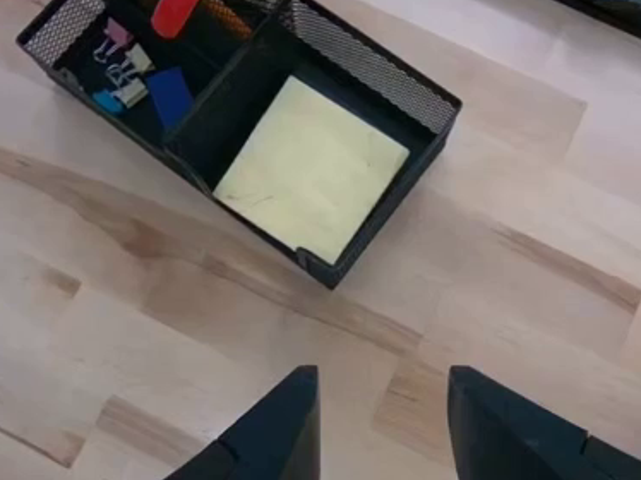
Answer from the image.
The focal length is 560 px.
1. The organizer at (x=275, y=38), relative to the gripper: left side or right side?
Horizontally, the organizer is offset from the gripper to the left.
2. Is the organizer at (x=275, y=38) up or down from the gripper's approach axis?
To aim directly at the organizer at (x=275, y=38), the end effector must shift, in its own frame, up.
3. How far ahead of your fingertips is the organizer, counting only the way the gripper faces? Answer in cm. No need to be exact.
Along where the gripper points, the separation between its tips and the organizer is 21 cm.
